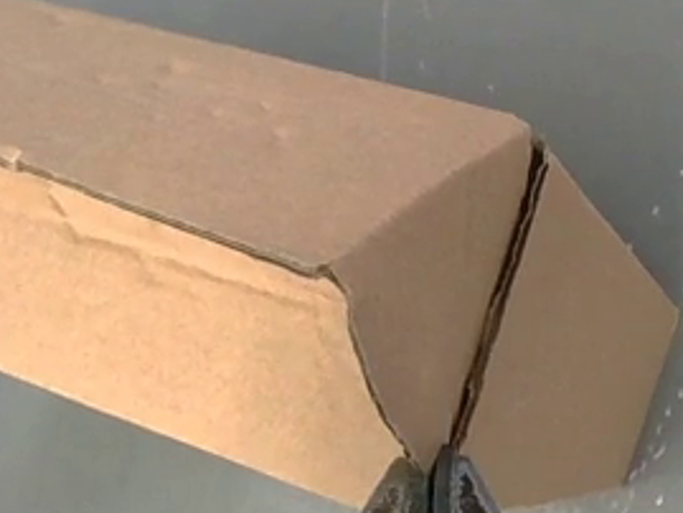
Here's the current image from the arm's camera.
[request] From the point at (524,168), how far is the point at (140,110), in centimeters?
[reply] Around 7.2 centimeters.
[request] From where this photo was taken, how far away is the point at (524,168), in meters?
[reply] Around 0.183 meters.
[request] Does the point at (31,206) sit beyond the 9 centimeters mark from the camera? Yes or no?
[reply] Yes.
